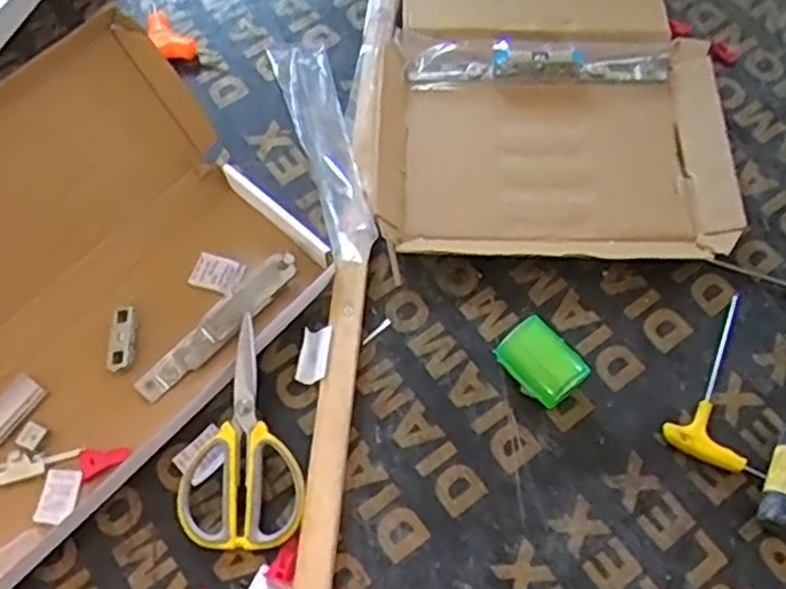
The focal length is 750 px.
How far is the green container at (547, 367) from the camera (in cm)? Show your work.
Edge pixels: (509, 332), (570, 393)
True size across the line of sight ≈ 6.7 cm
Apparent size = √((570 - 509)² + (393 - 332)²) = 86 px
Depth = focal length · true size / apparent size = 750 · 6.7 / 86 = 58.4 cm
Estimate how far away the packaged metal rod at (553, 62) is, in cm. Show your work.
Edge pixels: (407, 67), (669, 59)
True size across the line of sight ≈ 23.7 cm
Apparent size = √((669 - 407)² + (67 - 59)²) = 262 px
Depth = focal length · true size / apparent size = 750 · 23.7 / 262 = 67.8 cm
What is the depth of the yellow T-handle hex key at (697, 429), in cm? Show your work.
Edge pixels: (735, 294), (762, 479)
True size across the line of sight ≈ 14.3 cm
Apparent size = √((762 - 735)² + (479 - 294)²) = 187 px
Depth = focal length · true size / apparent size = 750 · 14.3 / 187 = 57.4 cm
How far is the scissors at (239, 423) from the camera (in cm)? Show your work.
Edge pixels: (252, 326), (178, 519)
True size across the line of sight ≈ 15.4 cm
Apparent size = √((252 - 178)² + (519 - 326)²) = 207 px
Depth = focal length · true size / apparent size = 750 · 15.4 / 207 = 55.8 cm
